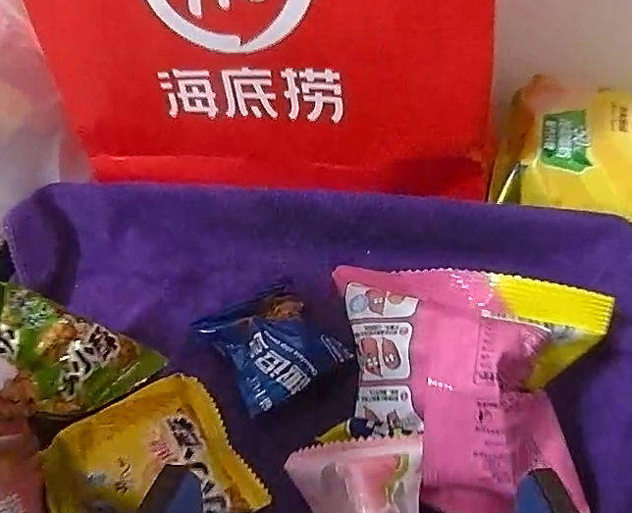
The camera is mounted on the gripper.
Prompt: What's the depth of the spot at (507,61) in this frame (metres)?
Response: ~0.357 m

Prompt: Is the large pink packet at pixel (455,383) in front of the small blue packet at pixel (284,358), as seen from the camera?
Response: yes

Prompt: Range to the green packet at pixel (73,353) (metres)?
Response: ~0.248 m

